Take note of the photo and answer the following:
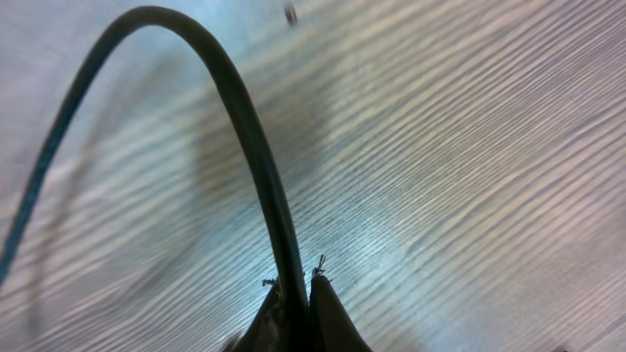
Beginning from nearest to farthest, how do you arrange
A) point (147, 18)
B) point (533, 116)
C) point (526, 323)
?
point (147, 18), point (533, 116), point (526, 323)

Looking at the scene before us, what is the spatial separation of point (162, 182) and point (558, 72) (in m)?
0.260

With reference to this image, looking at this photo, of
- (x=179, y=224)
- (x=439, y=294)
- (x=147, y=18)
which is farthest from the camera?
(x=439, y=294)

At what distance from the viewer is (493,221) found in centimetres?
23.3

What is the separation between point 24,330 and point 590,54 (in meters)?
0.390

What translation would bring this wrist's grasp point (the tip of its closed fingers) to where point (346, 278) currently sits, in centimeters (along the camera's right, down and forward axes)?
(2.5, 3.7, 12.3)

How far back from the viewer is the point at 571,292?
10.80 inches

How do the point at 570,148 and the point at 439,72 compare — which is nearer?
the point at 439,72

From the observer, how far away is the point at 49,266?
0.566ft

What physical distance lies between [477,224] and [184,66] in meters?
0.218

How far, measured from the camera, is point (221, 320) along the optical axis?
0.675 feet

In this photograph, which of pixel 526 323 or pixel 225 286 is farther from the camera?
pixel 526 323

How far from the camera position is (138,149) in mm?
166

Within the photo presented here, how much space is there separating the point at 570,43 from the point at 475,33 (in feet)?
0.237

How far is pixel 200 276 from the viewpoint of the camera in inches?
7.63

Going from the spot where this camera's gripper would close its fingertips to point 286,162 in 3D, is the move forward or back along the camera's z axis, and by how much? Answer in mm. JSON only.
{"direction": "forward", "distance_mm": 91}

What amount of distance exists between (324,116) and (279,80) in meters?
0.032

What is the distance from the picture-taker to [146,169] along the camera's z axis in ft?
0.557

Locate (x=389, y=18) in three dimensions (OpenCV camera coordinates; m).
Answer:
(0.044, -0.087, 0.176)

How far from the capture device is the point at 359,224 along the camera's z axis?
0.683 feet

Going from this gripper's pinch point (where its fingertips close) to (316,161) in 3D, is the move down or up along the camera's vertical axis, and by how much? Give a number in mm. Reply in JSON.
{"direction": "up", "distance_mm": 42}

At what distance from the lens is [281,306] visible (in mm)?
71

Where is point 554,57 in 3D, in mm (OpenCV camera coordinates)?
(159, -77, 205)

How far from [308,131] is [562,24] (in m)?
0.177

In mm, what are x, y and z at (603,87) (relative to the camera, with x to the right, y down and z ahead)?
(205, -61, 221)

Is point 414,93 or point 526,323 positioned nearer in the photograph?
point 414,93

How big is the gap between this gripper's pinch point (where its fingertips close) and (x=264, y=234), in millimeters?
105
